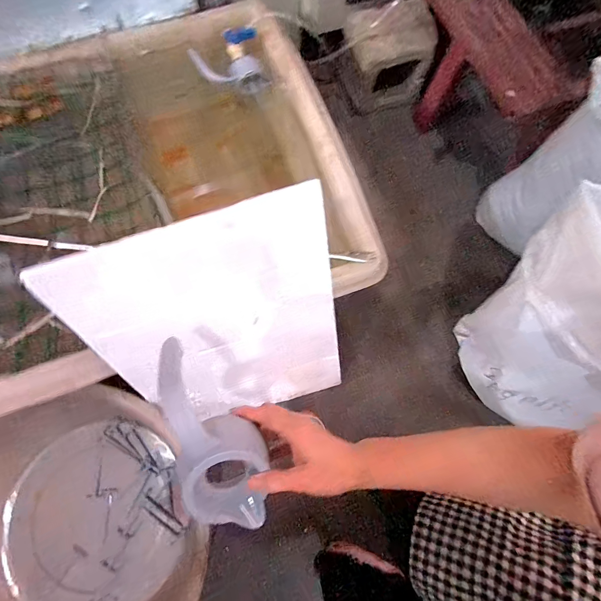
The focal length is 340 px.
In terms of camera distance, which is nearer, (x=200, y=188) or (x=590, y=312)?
(x=590, y=312)

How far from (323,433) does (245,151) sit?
820 mm

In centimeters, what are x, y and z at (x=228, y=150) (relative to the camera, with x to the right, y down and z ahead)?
(-19.8, -40.9, 93.5)

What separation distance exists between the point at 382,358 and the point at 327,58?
88.7cm

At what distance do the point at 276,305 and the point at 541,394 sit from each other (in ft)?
1.82

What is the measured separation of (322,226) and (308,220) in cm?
2.4

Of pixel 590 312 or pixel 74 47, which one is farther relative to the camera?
pixel 74 47

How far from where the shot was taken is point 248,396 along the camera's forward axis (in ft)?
2.60

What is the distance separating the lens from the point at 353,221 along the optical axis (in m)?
0.72

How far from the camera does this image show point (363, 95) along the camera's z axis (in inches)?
41.01

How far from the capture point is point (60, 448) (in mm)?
789

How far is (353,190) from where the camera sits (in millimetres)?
729

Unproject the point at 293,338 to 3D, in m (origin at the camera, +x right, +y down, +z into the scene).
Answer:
(-0.015, 0.081, 0.738)

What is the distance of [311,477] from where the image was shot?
0.33 metres

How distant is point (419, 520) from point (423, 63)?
1074mm

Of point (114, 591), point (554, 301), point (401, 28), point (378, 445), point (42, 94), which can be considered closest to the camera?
point (378, 445)

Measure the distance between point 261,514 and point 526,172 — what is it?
2.843 feet

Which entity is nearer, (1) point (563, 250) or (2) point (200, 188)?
(1) point (563, 250)

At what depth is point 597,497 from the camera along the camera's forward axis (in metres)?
0.26

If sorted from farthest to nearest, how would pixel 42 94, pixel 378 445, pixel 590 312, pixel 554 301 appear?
1. pixel 42 94
2. pixel 554 301
3. pixel 590 312
4. pixel 378 445

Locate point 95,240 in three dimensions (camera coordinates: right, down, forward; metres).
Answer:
(-0.454, -0.132, 0.757)

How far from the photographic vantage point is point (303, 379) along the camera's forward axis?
0.81 metres

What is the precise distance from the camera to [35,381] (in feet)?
2.25
